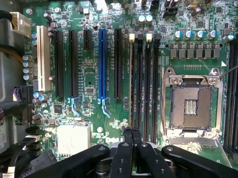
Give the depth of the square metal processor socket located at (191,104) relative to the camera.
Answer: About 19.0 cm
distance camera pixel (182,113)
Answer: About 19.1 cm
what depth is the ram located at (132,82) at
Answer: About 19.5 cm
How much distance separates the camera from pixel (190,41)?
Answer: About 18.5 cm
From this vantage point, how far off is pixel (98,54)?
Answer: About 19.8 cm
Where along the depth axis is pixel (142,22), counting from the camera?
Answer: About 18.7 cm
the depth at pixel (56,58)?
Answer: About 19.7 cm
